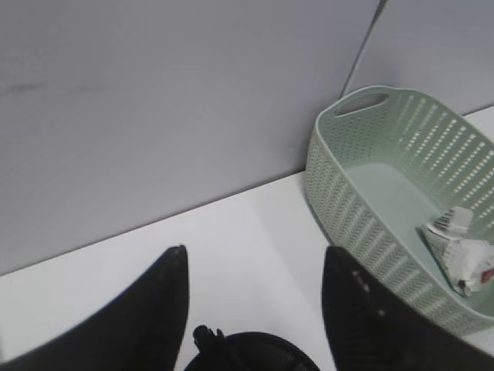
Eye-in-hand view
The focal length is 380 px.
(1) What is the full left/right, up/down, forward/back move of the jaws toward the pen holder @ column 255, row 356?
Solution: 0.1 centimetres to the right, 9.3 centimetres down, 5.5 centimetres forward
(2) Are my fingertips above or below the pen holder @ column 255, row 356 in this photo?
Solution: Above
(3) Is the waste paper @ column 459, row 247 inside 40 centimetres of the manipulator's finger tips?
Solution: Yep
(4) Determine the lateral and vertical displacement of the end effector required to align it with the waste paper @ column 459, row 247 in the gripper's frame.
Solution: 18.1 centimetres to the right, 10.9 centimetres down
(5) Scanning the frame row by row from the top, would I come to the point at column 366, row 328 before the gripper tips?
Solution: Nope
